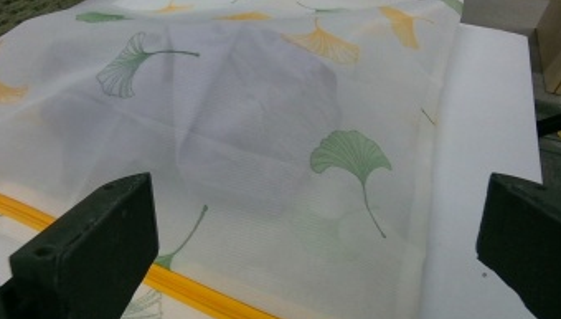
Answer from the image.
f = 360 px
The range from the camera to the point at (332, 106) is 21.7 cm.
The distance between the camera and the point at (535, 95) comes out to 133.6 cm.
Comparing the point at (388, 232) and the point at (91, 238), the more distant object is the point at (388, 232).
